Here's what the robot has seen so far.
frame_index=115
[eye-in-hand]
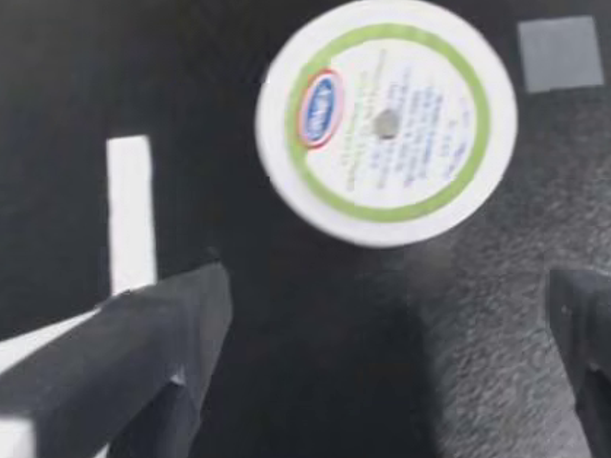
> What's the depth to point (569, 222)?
Roughly 21 cm
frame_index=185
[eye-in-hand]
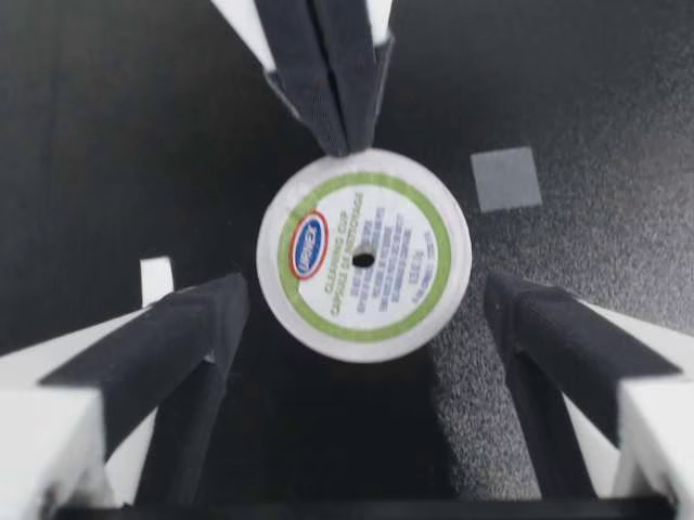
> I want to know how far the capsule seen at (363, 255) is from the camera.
Roughly 17 cm
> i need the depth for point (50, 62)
Roughly 21 cm
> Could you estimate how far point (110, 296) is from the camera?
Roughly 19 cm
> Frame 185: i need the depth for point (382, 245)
Roughly 17 cm
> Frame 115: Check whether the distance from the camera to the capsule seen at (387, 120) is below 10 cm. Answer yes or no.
No
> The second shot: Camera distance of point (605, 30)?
Roughly 21 cm
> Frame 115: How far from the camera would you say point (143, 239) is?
Roughly 21 cm
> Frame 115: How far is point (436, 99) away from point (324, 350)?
Roughly 6 cm
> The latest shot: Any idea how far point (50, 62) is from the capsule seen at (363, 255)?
Roughly 12 cm
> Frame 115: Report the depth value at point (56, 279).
Roughly 21 cm
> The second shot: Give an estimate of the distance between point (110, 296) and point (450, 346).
Roughly 10 cm
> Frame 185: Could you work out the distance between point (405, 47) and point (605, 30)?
Roughly 6 cm
